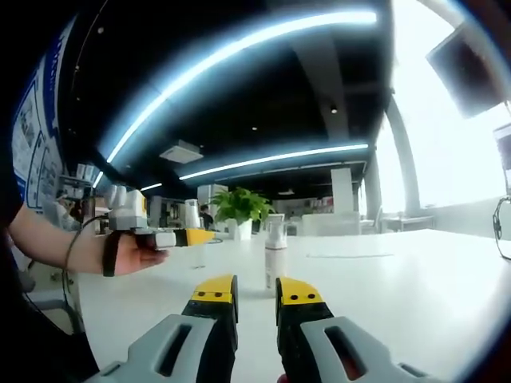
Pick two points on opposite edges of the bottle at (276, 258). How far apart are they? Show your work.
Actual span ≈ 3.2 cm
Endpoints: (265, 258), (286, 258)
Span in the image = 286 - 265 = 21 px
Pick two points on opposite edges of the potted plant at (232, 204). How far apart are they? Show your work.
Actual span ≈ 25.3 cm
Endpoints: (218, 193), (252, 220)
Span in the image = √((252 - 218)² + (220 - 193)²) = 43 px
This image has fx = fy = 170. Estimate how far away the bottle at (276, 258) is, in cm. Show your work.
Depth = focal length · actual span / span in the image = 170 · 3.2 / 21 = 25.9 cm
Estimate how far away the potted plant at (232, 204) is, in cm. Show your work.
Depth = focal length · actual span / span in the image = 170 · 25.3 / 43 = 100.0 cm
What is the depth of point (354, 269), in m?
0.336
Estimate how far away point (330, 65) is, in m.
1.645
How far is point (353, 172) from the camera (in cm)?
489.1
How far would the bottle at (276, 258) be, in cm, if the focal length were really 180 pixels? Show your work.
Depth = focal length · actual span / span in the image = 180 · 3.2 / 21 = 27.4 cm
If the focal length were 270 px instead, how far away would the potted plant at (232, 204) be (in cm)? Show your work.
Depth = focal length · actual span / span in the image = 270 · 25.3 / 43 = 158.9 cm
